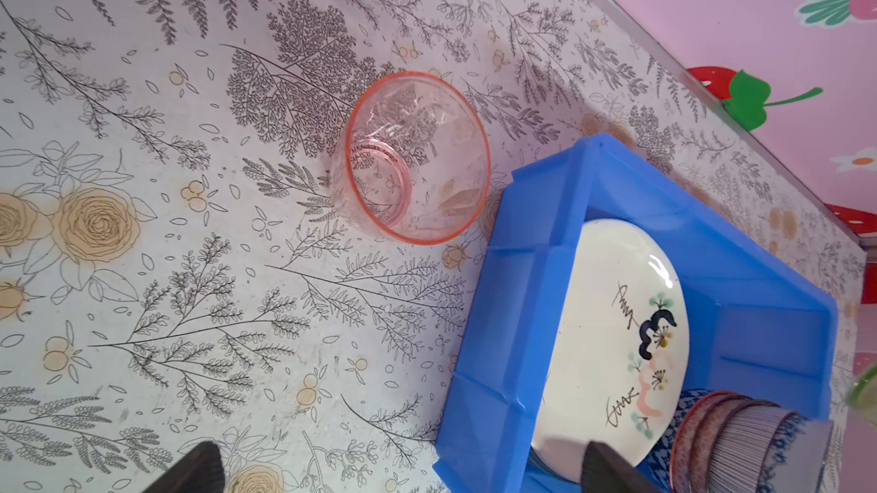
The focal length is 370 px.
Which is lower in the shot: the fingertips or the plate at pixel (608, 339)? The fingertips are lower in the shot.
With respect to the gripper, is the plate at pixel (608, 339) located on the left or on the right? Right, that's it.
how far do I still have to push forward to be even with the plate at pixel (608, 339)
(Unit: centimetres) 19.5 cm along the approach axis.
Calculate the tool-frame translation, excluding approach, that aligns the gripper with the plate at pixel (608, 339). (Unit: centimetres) Move 18.1 cm right and 12.5 cm down.
